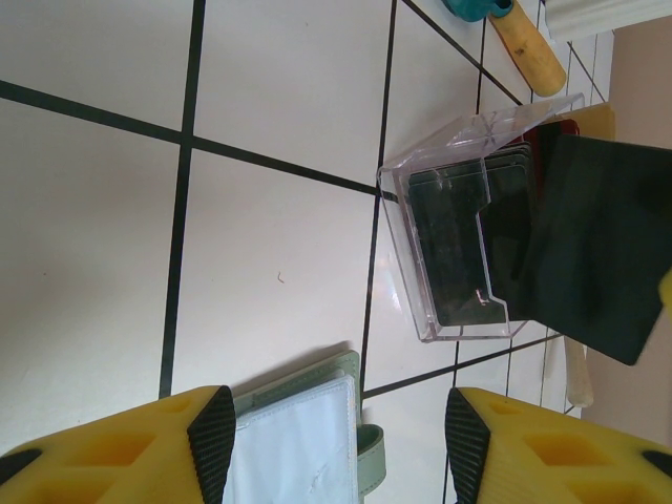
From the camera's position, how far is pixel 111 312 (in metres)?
0.12

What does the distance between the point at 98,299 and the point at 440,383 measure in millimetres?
210

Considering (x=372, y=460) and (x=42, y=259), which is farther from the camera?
(x=372, y=460)

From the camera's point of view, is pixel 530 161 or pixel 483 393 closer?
pixel 483 393

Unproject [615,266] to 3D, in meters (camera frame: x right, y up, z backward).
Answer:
(0.113, -0.005, -0.165)

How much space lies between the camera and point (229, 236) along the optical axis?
0.472 feet

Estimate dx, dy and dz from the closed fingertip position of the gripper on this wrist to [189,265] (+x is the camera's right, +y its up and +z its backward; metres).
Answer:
(-0.048, 0.031, -0.040)

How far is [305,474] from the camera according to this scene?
0.16 meters

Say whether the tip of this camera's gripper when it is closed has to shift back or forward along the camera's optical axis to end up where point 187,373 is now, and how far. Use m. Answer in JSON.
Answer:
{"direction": "forward", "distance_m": 0.042}

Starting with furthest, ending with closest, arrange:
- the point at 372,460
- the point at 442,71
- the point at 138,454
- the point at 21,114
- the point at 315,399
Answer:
1. the point at 442,71
2. the point at 372,460
3. the point at 315,399
4. the point at 21,114
5. the point at 138,454

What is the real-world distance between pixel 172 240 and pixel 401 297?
131mm

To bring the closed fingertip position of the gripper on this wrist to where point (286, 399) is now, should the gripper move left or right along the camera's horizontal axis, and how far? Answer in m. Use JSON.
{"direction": "left", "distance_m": 0.019}

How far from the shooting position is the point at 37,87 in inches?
3.98

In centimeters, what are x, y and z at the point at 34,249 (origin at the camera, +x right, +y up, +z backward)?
(-7.5, 0.1, -10.3)

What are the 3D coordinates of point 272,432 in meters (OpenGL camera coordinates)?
(-0.022, -0.065, -0.150)

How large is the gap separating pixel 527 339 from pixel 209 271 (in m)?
0.33

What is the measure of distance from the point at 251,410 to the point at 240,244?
0.192 ft

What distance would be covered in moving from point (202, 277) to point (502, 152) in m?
0.14

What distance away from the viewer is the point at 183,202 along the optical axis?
0.429ft

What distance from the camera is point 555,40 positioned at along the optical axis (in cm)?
37.9

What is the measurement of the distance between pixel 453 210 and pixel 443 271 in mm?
35

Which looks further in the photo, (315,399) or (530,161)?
(530,161)

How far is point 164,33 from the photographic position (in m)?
0.12

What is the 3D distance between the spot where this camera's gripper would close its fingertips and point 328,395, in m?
0.07

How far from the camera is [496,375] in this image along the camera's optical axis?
32.9 centimetres

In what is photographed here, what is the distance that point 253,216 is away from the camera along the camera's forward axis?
0.495 ft

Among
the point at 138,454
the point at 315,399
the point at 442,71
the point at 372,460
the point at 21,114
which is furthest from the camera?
the point at 442,71
